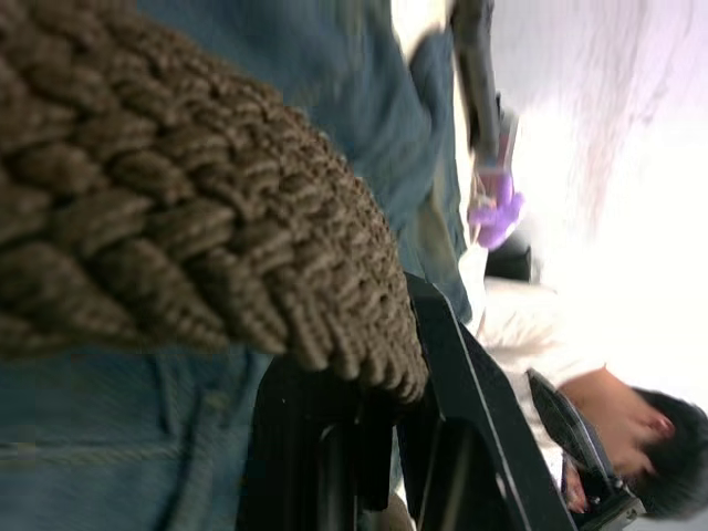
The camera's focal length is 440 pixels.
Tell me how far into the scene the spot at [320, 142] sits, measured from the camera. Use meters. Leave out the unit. 0.067
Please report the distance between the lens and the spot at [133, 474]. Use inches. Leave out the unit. 5.4
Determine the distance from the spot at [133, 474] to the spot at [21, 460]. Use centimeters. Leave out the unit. 3.3
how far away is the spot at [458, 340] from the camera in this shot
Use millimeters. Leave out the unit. 67
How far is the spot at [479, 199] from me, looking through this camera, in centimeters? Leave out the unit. 53.7
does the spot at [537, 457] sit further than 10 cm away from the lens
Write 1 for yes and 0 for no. 0
